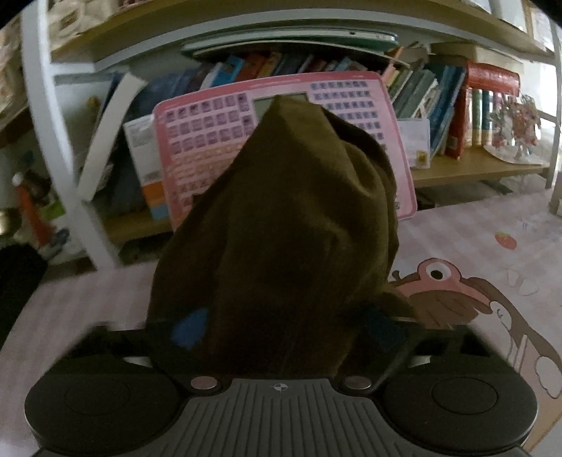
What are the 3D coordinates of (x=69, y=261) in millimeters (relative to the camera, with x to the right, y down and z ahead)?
(-399, 34, 375)

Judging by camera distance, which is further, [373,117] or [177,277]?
[373,117]

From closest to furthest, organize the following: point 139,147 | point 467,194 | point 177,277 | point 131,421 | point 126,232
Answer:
point 131,421, point 177,277, point 139,147, point 126,232, point 467,194

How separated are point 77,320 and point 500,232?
0.571 m

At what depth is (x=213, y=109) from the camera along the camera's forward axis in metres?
0.274

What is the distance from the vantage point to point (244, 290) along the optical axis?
0.159 metres

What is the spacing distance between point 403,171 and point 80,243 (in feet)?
1.744

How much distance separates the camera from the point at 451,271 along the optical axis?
237mm

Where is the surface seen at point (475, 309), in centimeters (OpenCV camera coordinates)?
(18.1, 6.2, 19.2)

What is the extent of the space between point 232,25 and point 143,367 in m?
0.422

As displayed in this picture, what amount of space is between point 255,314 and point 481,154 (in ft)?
1.839

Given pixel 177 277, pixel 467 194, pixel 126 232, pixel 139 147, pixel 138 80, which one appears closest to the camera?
pixel 177 277

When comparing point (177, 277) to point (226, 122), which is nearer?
point (177, 277)

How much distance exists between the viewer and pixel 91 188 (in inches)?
10.01

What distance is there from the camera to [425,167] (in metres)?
0.364

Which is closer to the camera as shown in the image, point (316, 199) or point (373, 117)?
point (316, 199)

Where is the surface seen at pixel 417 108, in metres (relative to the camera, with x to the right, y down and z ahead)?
(0.218, -0.217, 0.344)

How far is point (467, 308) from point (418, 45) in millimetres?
484

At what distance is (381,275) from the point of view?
0.152 meters

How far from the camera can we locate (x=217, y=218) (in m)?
0.207

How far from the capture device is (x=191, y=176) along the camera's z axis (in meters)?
0.280

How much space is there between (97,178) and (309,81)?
0.287 metres

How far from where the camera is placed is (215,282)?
0.180 m
